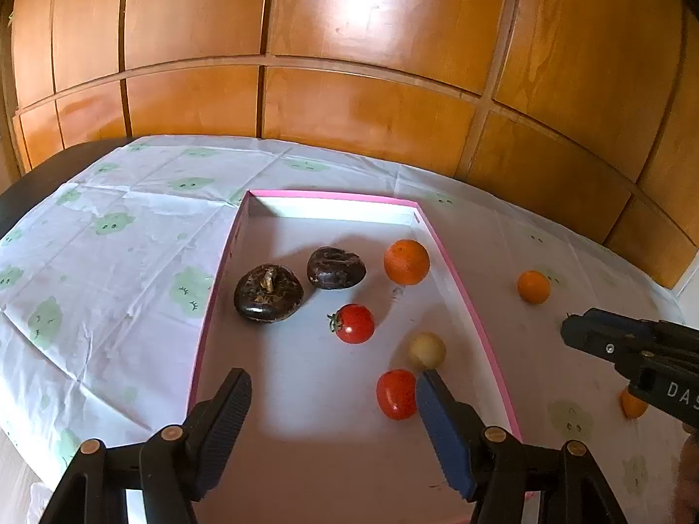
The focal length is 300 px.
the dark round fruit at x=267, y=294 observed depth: 19.9 centimetres
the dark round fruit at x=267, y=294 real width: 4.7 centimetres
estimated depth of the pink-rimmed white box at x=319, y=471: 14.6 centimetres
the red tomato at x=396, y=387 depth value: 16.6 centimetres
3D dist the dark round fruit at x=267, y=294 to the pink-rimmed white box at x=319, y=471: 11.8 centimetres
